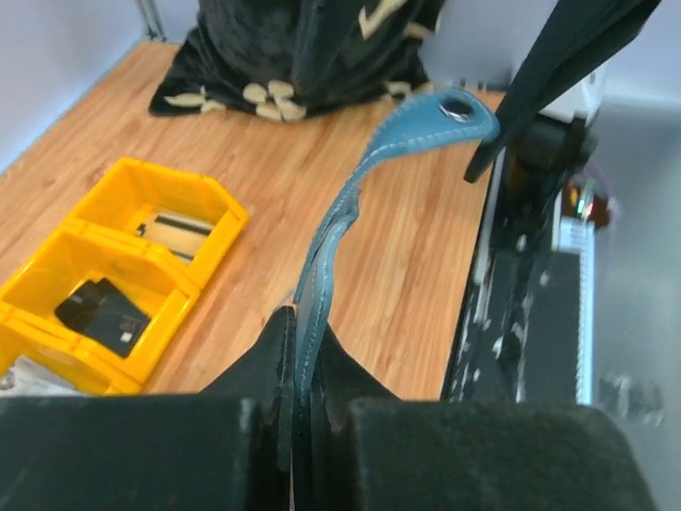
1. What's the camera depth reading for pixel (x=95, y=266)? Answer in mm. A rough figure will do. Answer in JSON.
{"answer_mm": 544}
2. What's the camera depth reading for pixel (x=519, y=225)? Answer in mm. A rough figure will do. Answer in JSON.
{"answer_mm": 594}
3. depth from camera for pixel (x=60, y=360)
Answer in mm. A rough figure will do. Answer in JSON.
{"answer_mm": 440}
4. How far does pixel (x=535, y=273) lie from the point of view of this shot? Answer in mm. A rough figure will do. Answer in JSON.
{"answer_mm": 555}
